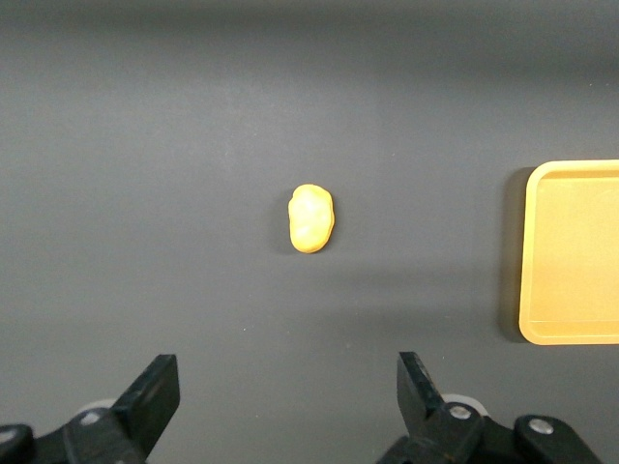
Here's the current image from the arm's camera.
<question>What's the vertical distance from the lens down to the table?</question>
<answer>Roughly 544 millimetres</answer>
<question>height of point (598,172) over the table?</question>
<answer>Roughly 18 millimetres</answer>
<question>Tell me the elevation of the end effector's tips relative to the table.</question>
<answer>Roughly 388 millimetres</answer>
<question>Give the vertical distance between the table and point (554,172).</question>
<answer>Roughly 19 millimetres</answer>
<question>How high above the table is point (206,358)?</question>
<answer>Roughly 0 millimetres</answer>
